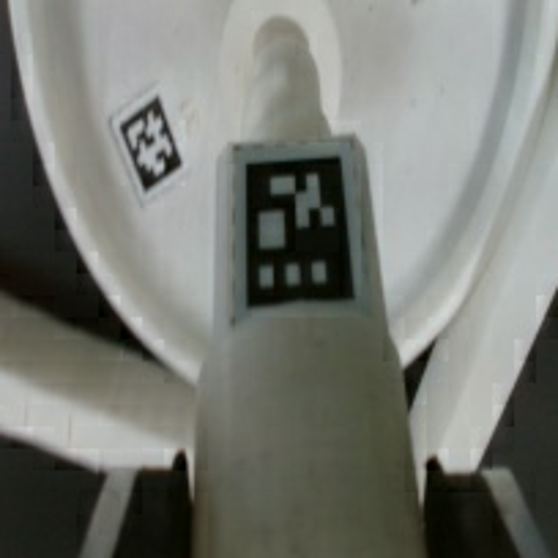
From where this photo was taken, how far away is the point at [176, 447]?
209 millimetres
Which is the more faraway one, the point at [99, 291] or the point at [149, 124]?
The point at [99, 291]
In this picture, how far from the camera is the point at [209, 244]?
202 millimetres
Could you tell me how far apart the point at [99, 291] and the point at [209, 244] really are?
58 millimetres
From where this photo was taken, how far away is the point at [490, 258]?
187 millimetres
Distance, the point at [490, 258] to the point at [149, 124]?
151 millimetres
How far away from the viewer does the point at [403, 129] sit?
185 millimetres
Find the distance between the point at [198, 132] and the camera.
186 millimetres
